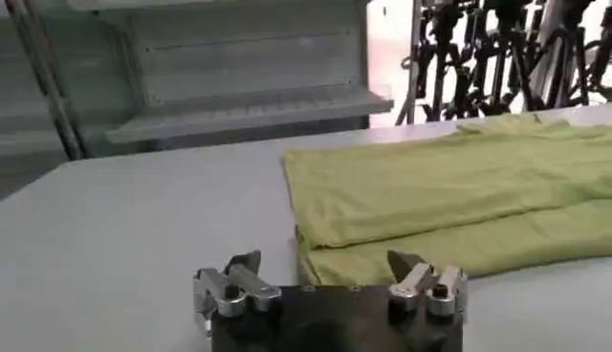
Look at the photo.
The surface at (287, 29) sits 123.0 cm from the camera.
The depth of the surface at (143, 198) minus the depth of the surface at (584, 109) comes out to -20.9 cm.
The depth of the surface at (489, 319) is 18.6 cm.
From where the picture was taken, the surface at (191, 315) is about 20.5 cm away.
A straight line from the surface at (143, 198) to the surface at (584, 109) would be 75.1 cm long.
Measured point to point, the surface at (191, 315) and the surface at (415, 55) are 90.4 cm apart.
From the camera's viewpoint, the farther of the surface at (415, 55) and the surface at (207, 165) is the surface at (415, 55).
